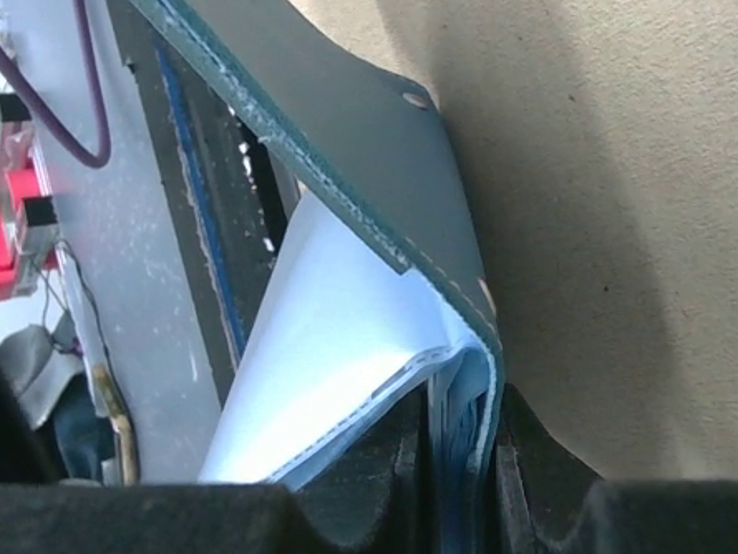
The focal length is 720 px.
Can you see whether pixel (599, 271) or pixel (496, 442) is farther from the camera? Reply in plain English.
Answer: Pixel (599, 271) is further away.
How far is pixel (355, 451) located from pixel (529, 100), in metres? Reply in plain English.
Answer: It's about 0.089 metres.
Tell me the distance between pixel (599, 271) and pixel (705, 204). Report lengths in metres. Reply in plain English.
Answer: ~0.031 metres
